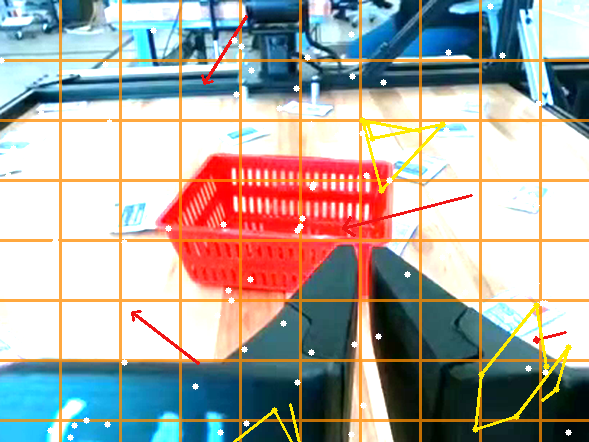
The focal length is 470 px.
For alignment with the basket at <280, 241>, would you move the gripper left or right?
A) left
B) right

A

